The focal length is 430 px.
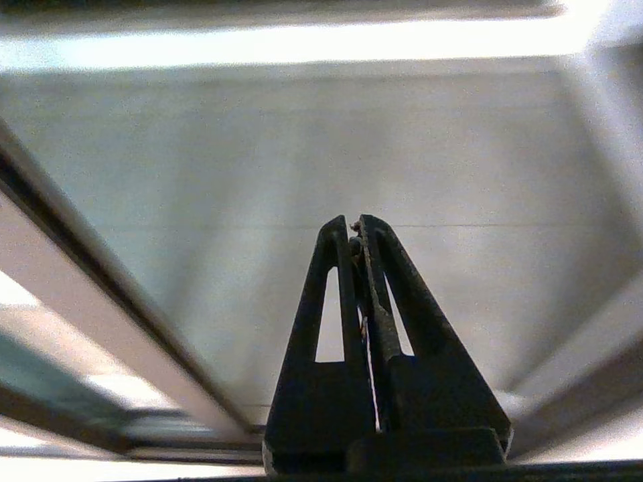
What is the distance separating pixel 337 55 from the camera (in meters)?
2.043

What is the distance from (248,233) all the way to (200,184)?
0.323m

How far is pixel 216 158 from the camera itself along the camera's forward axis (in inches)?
68.62

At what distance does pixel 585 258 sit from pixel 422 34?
1202 millimetres

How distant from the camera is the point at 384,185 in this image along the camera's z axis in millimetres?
1594

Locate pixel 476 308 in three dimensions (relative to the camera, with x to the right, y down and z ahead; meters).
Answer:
(0.475, 0.207, 1.317)

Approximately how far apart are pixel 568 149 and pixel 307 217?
1.011 metres

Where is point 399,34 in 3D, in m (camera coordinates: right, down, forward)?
(0.350, -0.931, 1.933)

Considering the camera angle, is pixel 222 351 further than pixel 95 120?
No

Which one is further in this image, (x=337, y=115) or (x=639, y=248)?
(x=337, y=115)

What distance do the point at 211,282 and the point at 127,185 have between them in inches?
22.59

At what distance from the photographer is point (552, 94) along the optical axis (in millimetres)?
1752

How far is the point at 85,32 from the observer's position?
2.066 metres

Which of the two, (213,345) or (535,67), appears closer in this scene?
(213,345)

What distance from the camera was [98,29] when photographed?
2.073m

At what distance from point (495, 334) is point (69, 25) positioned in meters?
2.349

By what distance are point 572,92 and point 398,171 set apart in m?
0.820

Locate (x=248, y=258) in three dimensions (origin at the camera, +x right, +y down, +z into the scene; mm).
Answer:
(-252, 59, 1467)

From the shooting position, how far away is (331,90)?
6.175 ft

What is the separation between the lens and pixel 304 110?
6.038 ft

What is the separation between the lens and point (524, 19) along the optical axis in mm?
1851
